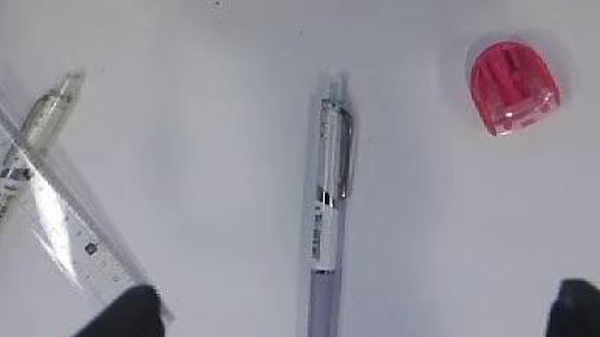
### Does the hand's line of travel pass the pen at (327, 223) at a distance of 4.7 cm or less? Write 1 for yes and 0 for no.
0

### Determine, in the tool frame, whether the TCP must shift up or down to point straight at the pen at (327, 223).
down

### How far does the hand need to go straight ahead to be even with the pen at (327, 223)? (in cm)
22 cm

